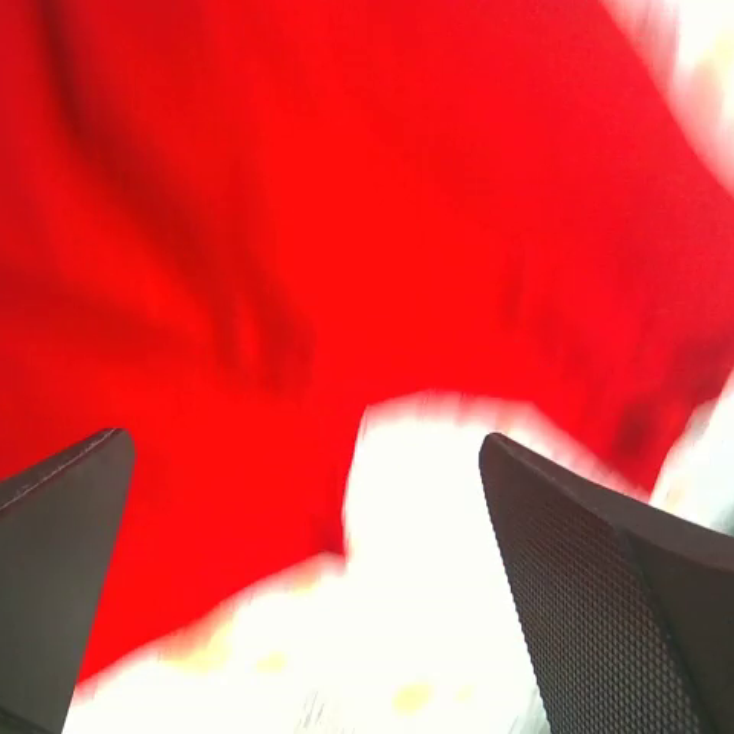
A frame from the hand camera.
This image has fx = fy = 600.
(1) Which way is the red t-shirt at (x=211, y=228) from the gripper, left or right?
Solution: Should be left.
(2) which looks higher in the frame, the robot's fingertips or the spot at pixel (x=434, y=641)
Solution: In the frame, the robot's fingertips appear higher than the spot at pixel (x=434, y=641).
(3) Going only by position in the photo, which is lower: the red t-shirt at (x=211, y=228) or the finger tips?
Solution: The finger tips are lower in the photo.
